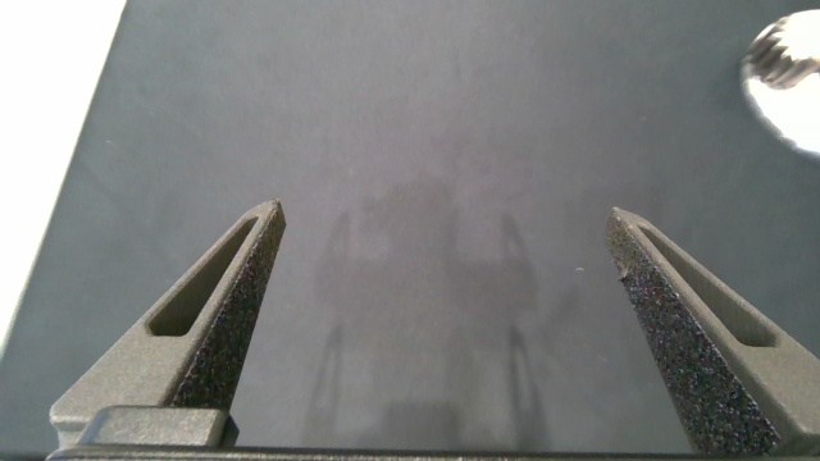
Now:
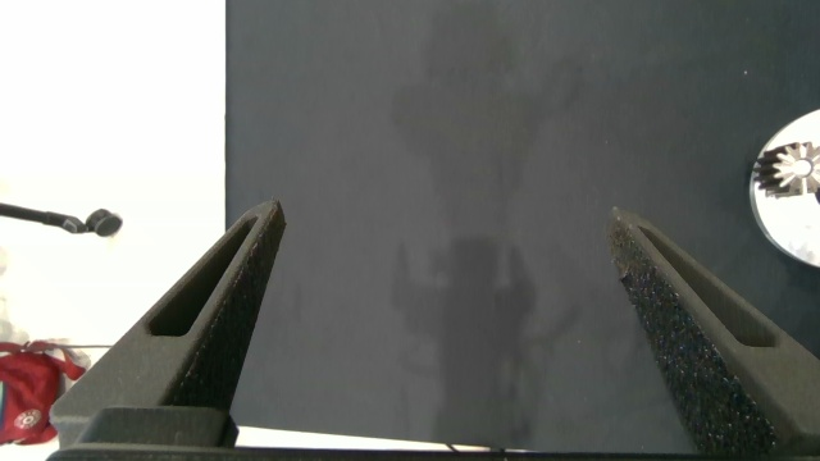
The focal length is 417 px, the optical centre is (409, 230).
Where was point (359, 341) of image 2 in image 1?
hidden
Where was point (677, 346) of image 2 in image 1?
on the gripper
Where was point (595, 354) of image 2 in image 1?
[611, 288]
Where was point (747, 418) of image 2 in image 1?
on the gripper
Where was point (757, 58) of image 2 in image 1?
out of view
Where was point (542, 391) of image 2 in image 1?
[541, 352]
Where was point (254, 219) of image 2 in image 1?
on the gripper
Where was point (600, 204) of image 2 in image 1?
[582, 102]
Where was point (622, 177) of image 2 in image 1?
[602, 76]
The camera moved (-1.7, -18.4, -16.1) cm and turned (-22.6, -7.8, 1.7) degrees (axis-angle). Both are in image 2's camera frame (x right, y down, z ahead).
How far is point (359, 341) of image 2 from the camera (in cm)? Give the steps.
Match in image 1: hidden, so can't triangulate
Estimated depth ≈ 42.9 cm
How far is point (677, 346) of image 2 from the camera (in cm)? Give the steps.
Match in image 1: it moves with the camera, so can't triangulate
Estimated depth ≈ 9.1 cm
